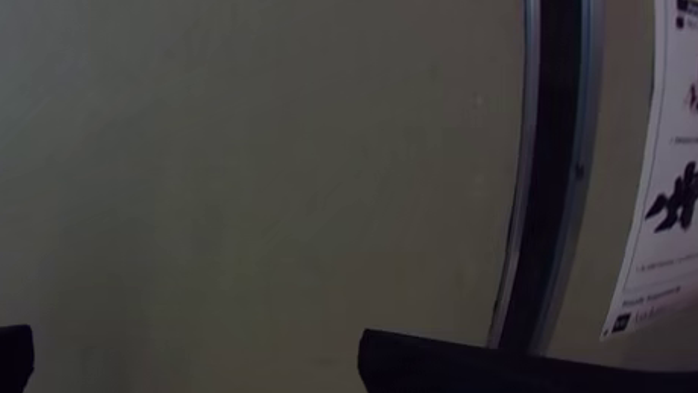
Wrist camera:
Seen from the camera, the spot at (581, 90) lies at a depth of 56.2 cm.
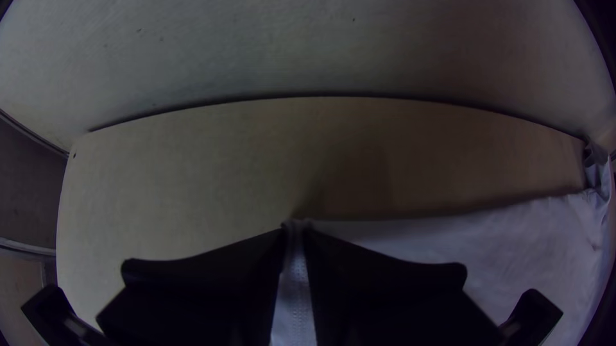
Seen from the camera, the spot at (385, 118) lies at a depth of 13.5 cm.
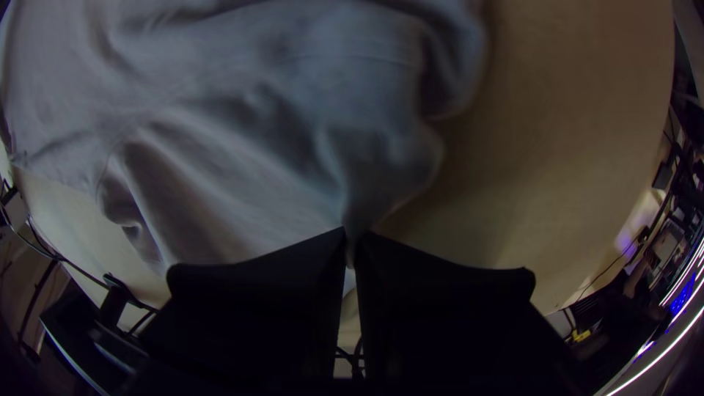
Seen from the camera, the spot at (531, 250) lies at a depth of 15.1 cm.
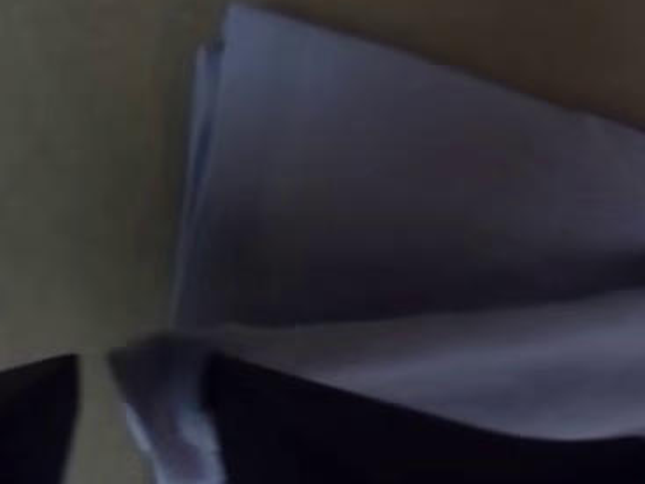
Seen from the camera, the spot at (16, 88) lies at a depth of 15.2 cm.
